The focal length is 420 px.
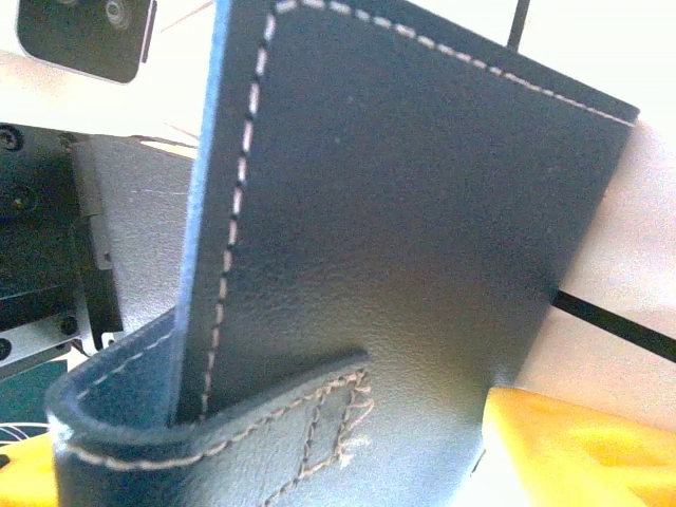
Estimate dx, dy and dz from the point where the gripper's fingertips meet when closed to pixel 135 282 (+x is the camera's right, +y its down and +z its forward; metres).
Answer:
(-0.056, -0.028, 0.017)

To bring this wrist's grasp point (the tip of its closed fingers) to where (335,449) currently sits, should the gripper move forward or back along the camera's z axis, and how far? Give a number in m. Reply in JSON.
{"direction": "back", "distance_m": 0.023}

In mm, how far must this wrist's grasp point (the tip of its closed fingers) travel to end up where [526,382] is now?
44

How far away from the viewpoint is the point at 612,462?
70 millimetres

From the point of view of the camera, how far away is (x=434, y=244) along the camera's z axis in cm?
6.2

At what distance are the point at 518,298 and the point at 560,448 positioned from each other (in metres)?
0.027

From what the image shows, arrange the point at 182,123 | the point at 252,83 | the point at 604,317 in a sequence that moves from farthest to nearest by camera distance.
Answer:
the point at 182,123 > the point at 604,317 > the point at 252,83

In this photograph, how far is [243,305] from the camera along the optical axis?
0.050m

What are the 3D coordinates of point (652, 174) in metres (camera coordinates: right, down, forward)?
(0.058, -0.015, 0.076)

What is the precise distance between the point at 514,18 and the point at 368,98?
0.243 ft

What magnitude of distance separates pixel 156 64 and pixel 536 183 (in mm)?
569

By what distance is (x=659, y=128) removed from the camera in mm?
74

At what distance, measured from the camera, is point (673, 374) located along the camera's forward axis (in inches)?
2.91

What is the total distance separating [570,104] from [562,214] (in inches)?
0.80

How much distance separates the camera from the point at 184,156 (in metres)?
0.101

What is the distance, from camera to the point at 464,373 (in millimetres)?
82

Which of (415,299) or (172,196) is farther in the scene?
(172,196)

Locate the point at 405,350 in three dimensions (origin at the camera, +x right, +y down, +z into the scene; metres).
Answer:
(0.011, 0.015, 0.069)

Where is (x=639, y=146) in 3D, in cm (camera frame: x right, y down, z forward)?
(5.6, -2.1, 7.7)

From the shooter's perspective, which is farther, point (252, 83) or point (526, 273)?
point (526, 273)

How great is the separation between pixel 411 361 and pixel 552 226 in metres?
0.036

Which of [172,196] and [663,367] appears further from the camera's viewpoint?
[172,196]

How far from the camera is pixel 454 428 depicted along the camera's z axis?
90 mm

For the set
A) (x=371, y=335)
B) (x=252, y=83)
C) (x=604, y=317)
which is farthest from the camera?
(x=604, y=317)

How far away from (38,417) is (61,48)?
70.9 cm

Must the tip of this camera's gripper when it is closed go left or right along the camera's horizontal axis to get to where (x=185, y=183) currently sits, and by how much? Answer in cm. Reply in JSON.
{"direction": "left", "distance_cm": 3.8}

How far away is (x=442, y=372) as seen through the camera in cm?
7.8
